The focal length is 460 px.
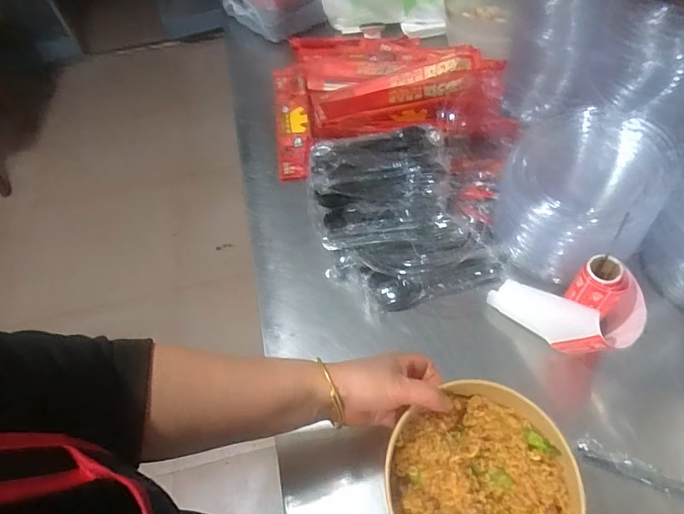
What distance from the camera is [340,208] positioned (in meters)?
0.621

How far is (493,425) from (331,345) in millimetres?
209

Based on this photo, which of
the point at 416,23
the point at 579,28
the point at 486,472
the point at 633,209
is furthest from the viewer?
the point at 416,23

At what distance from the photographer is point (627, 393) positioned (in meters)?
0.579

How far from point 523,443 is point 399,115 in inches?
18.62

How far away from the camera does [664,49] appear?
0.508m

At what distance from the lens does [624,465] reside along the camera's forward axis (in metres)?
0.441

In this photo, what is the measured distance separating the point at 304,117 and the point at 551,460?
0.606 meters

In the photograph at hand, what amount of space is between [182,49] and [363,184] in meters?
2.275

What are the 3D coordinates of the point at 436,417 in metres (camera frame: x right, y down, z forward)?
(0.085, 0.143, 0.420)

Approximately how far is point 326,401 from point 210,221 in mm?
1813

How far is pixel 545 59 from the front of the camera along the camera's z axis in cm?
68.8

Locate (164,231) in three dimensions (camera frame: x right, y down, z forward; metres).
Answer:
(-0.799, -0.117, 2.080)

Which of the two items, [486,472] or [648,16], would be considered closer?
[486,472]

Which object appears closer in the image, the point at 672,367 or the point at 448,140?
the point at 672,367

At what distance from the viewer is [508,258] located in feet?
1.918

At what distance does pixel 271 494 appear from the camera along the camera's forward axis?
116.7cm

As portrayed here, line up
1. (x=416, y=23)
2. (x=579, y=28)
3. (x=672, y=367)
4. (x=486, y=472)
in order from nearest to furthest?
(x=486, y=472) < (x=672, y=367) < (x=579, y=28) < (x=416, y=23)

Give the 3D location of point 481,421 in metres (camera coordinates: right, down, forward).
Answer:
(0.124, 0.146, 0.419)

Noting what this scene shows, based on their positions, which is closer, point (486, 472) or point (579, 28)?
point (486, 472)

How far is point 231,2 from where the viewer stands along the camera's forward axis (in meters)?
1.005

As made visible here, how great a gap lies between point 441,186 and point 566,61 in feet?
0.892

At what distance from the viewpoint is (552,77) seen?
27.47 inches
